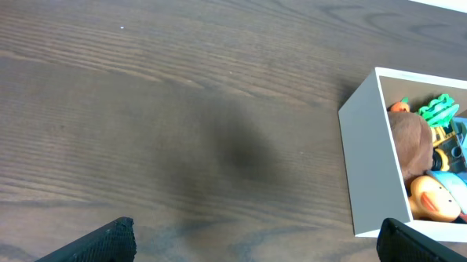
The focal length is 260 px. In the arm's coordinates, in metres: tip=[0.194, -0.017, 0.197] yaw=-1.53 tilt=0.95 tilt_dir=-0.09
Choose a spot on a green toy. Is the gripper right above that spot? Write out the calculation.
Green toy: pixel (438, 112)
Where the gripper would land: (217, 260)
Error right in the image ≈ 0.268 m
Error up in the image ≈ 0.174 m
Image right, in the arm's axes = (cos(yaw), sin(yaw)) = (cos(-1.53), sin(-1.53)) = (0.041, -0.999)
Image up, in the arm's axes = (-sin(yaw), cos(yaw)) = (0.999, 0.041)
Move = error right · image right + error up · image up = 0.268 · (0.041, -0.999) + 0.174 · (0.999, 0.041) = (0.185, -0.261) m
Target = tip + move = (0.194, -0.017) + (0.185, -0.261) = (0.379, -0.278) m
Length of the move = √(0.185² + (-0.261)²) = 0.320 m
Lined up (within 0.02 m)? 0.320 ≥ 0.02, so no
